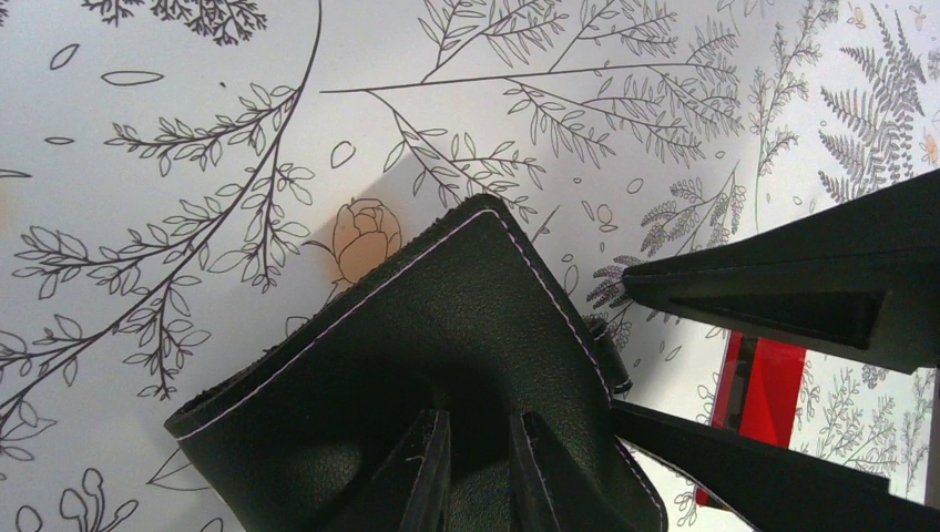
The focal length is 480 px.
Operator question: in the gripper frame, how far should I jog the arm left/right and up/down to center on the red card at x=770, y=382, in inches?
right 4.5, down 1.9

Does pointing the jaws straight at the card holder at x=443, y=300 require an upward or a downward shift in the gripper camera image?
up

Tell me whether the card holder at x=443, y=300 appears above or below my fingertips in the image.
above

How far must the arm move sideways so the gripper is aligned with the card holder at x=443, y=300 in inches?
left 0.3

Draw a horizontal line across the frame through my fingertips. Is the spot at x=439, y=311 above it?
yes

